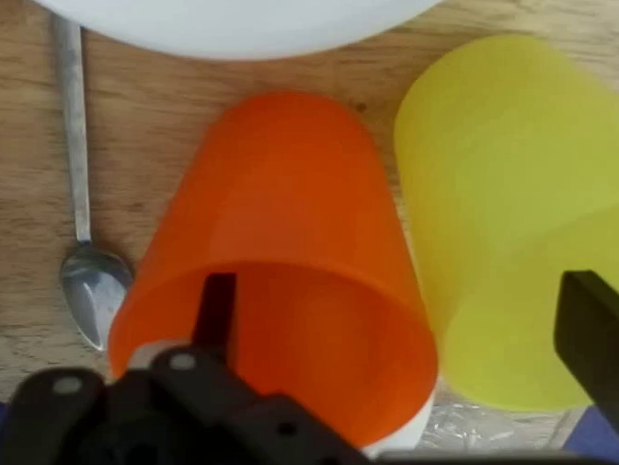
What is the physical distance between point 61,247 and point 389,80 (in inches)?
5.05

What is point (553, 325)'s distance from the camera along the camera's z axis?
0.173 metres

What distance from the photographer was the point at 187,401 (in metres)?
0.107

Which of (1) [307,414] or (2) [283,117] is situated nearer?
(1) [307,414]

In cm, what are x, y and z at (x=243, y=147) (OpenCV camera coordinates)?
(-1.7, -2.2, 17.4)

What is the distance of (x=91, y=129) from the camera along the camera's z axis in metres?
0.205

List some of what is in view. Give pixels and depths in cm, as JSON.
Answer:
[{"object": "yellow cup", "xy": [534, 203], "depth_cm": 13.6}, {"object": "metal spoon", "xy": [74, 127], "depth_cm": 20.0}, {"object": "orange cup", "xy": [287, 211], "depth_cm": 14.6}]

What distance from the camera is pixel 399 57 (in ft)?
0.651

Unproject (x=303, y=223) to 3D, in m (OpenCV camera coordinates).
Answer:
(-0.001, -0.002, 0.143)

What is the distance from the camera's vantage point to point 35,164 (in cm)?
21.2

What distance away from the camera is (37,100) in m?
0.197

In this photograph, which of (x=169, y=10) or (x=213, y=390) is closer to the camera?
(x=213, y=390)

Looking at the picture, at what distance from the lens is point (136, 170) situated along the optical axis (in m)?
0.218

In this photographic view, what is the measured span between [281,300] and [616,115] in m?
0.099

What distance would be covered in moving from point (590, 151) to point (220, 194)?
8.0 cm

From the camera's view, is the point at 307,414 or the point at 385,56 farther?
the point at 385,56

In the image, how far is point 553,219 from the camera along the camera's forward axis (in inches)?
5.16

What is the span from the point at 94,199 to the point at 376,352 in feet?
0.362
